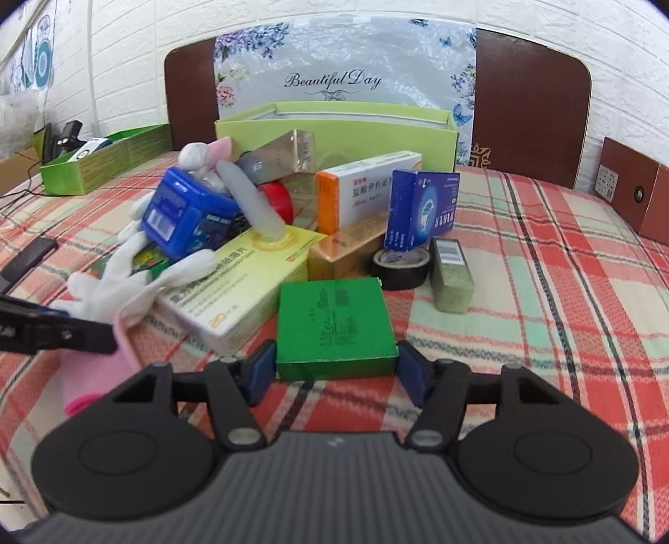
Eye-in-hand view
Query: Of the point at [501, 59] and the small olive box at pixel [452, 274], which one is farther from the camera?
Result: the point at [501, 59]
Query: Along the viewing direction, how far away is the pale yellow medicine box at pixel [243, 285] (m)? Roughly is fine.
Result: approx. 0.19m
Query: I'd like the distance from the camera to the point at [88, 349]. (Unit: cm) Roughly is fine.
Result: approx. 12cm
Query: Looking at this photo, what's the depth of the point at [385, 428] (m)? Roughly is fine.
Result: approx. 0.13m
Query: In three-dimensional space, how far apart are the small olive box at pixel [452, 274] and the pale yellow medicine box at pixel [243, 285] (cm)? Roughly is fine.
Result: approx. 13cm
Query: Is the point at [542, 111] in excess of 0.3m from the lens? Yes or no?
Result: yes
